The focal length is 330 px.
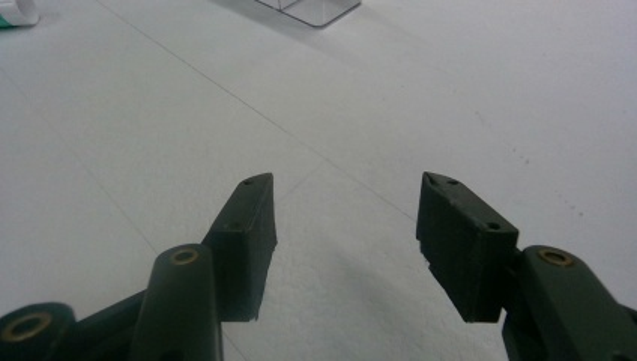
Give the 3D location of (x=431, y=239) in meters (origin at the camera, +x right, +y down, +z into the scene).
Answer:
(0.032, 0.017, 0.092)

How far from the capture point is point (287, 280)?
0.464ft

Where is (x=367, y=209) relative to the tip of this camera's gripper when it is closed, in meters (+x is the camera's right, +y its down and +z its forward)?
(0.015, 0.008, 0.048)

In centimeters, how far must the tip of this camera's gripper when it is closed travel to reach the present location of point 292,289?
5.2

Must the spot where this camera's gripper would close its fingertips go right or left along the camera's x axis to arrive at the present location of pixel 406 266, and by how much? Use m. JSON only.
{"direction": "right", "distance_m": 0.030}

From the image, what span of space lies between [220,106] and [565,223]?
0.650 feet

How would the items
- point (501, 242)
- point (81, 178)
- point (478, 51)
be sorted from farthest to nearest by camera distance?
point (478, 51) → point (81, 178) → point (501, 242)

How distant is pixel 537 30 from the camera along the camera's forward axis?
24.6 centimetres

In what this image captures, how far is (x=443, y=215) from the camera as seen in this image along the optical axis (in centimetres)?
8.4

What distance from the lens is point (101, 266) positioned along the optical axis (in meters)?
0.147

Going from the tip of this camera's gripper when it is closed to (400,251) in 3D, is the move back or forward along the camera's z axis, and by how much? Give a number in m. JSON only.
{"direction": "forward", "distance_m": 0.035}

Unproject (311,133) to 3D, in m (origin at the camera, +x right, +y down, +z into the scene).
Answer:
(-0.004, -0.027, 0.190)

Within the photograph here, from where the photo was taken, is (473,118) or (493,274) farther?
(473,118)

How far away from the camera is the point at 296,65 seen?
22.8cm

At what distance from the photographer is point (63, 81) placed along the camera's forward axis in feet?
0.733

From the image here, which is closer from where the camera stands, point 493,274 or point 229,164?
point 493,274

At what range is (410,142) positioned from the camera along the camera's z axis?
0.185 meters

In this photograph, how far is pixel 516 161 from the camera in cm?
17.6

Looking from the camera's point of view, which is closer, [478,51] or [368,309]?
[368,309]

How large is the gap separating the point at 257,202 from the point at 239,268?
0.018 metres

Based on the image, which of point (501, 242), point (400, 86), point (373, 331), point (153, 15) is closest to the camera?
point (501, 242)

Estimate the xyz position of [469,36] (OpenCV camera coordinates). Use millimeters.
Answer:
(114, -107, 243)

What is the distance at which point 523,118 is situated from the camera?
7.64 inches

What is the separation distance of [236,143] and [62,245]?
97 millimetres

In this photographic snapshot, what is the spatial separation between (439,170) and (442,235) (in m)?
0.095

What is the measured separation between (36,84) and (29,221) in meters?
0.116

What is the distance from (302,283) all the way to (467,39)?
8.47 inches
